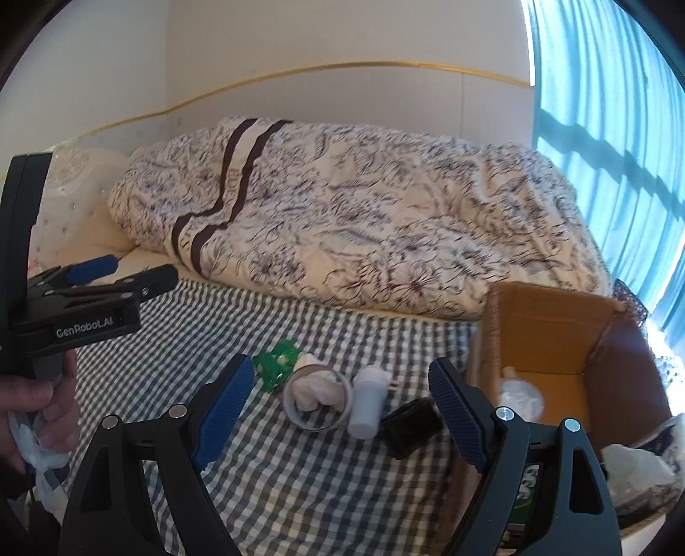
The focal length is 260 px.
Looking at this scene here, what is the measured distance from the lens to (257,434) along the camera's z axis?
0.926ft

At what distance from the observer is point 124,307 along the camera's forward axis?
0.096 meters

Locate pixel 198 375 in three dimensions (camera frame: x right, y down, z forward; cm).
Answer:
(-22.7, 13.9, 35.8)

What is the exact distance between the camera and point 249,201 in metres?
0.701

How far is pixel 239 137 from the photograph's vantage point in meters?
0.713

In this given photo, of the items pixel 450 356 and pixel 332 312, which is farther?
pixel 332 312

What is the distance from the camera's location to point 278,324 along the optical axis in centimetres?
44.9

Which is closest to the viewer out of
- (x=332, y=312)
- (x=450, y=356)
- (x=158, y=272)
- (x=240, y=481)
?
(x=158, y=272)

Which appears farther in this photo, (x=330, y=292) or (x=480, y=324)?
(x=330, y=292)

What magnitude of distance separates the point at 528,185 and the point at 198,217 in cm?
81.1

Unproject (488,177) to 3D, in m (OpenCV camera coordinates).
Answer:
(0.341, -0.257, 0.509)

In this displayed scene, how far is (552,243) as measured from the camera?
1.220ft

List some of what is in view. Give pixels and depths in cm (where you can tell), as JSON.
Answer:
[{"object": "black box", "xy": [412, 427], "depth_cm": 25.7}, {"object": "tape ring", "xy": [317, 400]}, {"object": "checked cloth", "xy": [299, 479], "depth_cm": 23.5}, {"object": "green packet", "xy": [278, 363], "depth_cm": 36.0}, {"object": "white bottle", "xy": [367, 400], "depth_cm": 28.2}, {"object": "open cardboard box", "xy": [552, 338], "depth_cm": 25.9}]

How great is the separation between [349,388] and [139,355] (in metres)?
0.403

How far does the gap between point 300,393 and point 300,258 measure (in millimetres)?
263

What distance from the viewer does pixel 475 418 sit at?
0.078m

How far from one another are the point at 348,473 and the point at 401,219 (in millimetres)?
470

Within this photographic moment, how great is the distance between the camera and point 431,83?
815 mm
